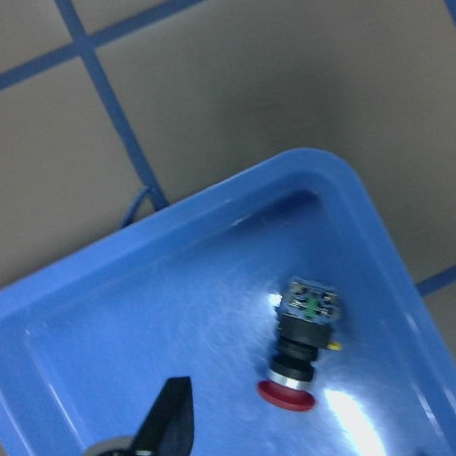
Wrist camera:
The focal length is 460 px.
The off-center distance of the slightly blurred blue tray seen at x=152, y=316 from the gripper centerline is 0.102m left.
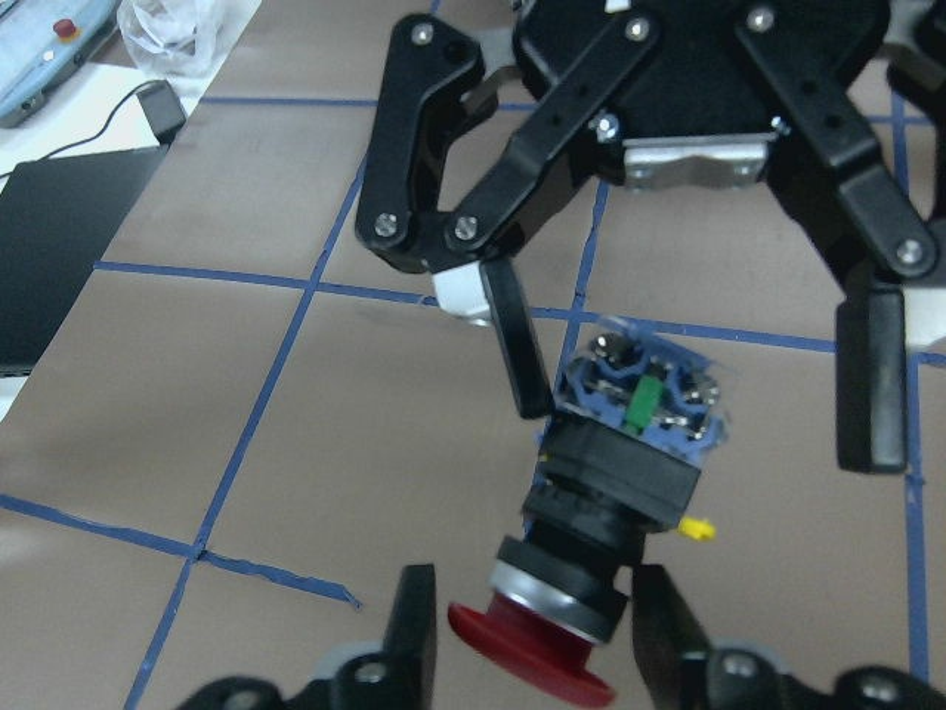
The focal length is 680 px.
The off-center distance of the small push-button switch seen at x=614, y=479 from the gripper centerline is 0.017m right.
